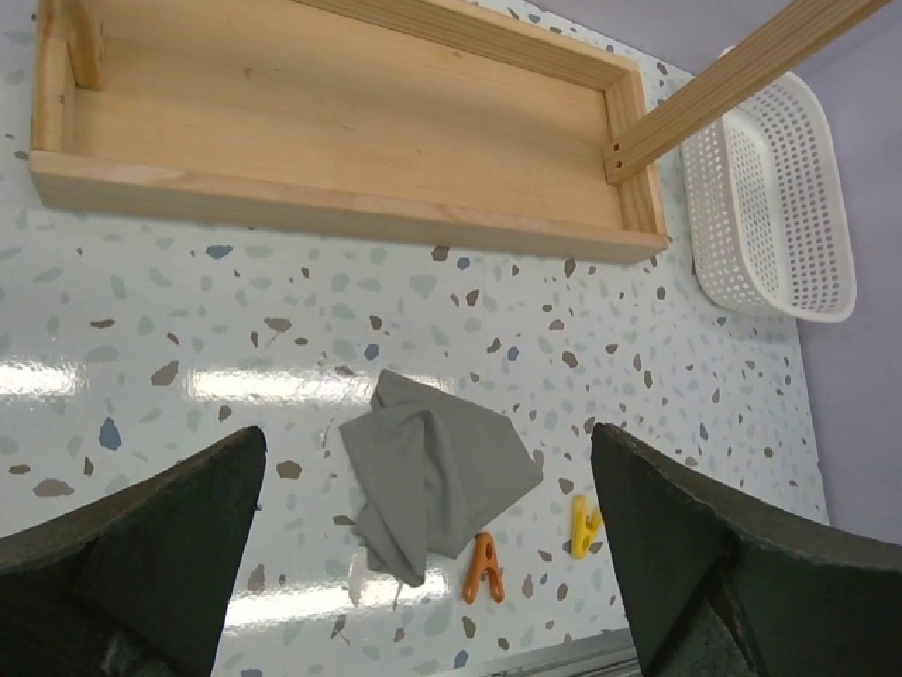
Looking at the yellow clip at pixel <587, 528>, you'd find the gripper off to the left in this shot.
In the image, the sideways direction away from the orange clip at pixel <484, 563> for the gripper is left.
